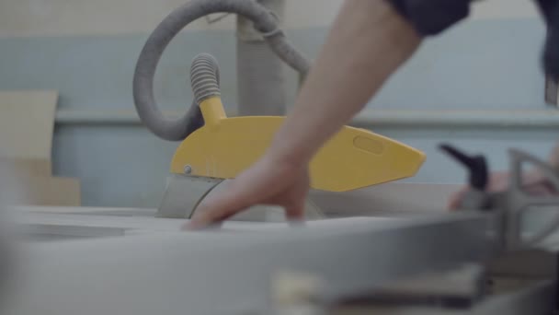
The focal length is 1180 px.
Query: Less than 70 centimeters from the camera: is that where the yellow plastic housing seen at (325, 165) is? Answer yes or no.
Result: No
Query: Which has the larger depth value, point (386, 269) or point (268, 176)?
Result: point (268, 176)
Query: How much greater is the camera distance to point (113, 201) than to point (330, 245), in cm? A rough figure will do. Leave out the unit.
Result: 150
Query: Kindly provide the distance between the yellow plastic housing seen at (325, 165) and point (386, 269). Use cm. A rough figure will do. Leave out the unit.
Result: 70
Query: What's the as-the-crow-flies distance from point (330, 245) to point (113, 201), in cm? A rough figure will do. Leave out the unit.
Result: 155
